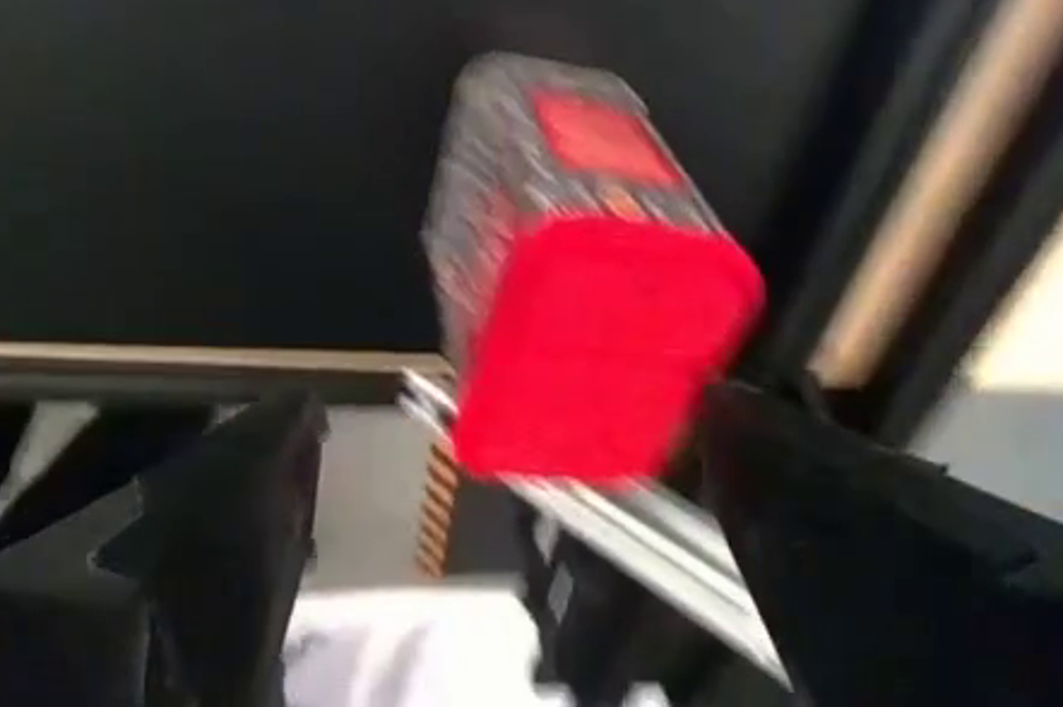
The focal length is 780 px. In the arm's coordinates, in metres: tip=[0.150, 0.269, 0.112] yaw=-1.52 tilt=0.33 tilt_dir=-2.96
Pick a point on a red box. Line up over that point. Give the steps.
Red box: at (590, 304)
Where the gripper would land: (496, 243)
Offset right in the picture ~ 0.016 m
Offset up in the picture ~ -0.006 m
Picture right, in the arm's axes = (cos(yaw), sin(yaw)) = (cos(-1.52), sin(-1.52)) = (0.051, -0.999)
Picture up, in the arm's axes = (-sin(yaw), cos(yaw)) = (0.999, 0.051)
Move = offset right * picture right + offset up * picture up = 0.016 * (0.051, -0.999) + (-0.006) * (0.999, 0.051) = (-0.005, -0.016) m
Target = tip + move = (0.150, 0.269) + (-0.005, -0.016) = (0.145, 0.253) m
Length of the move = sqrt((-0.005)**2 + (-0.016)**2) = 0.017 m
Lined up before the move (within 0.02 m)? 0.017 < 0.02, so yes
